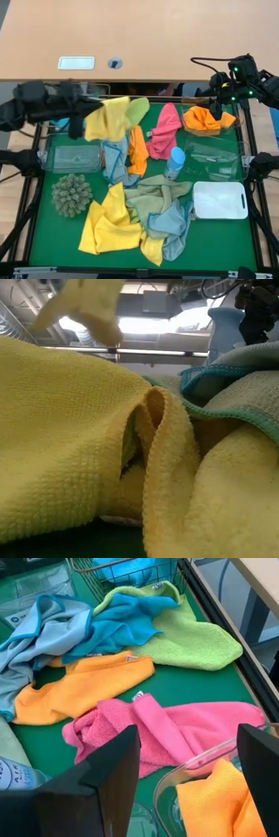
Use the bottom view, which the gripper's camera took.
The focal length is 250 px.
### How far does the hand have to reach forward to get level with the pink towel at x=164, y=732? Use centimeters. Round it.
About 22 cm.

### Which side of the fingers is the pink towel at x=164, y=732 on, and how far over? Use centimeters. Round it.
Maybe 1 cm to the left.

